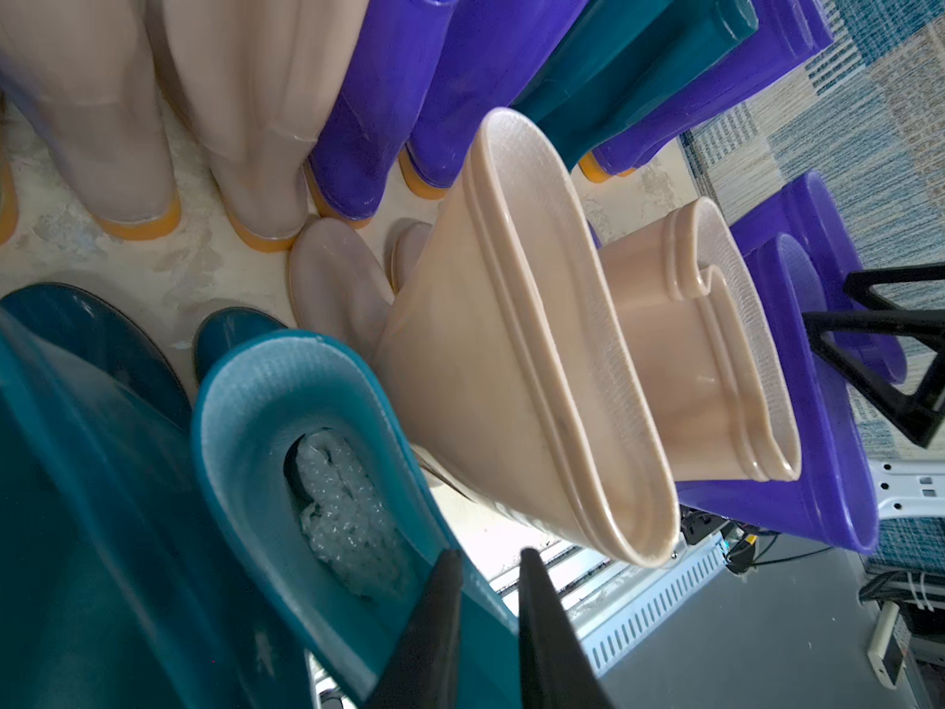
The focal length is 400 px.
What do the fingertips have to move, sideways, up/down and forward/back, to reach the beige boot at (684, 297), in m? Looks like 0.100 m to the right, 0.015 m up and 0.134 m forward.
